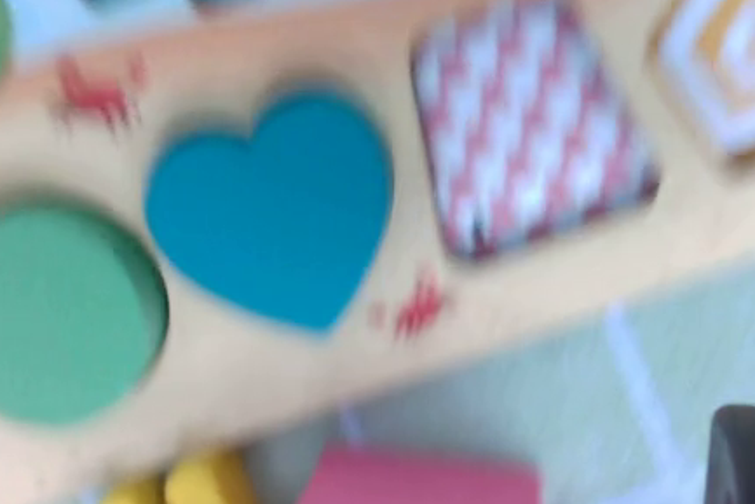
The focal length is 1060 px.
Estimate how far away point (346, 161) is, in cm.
15.4
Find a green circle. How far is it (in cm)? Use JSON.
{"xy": [42, 306], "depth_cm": 16.3}
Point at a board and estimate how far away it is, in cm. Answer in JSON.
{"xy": [522, 318], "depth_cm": 16.7}
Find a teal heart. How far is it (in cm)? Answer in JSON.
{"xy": [272, 203], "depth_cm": 15.6}
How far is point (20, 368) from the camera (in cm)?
16.6
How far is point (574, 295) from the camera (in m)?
0.17
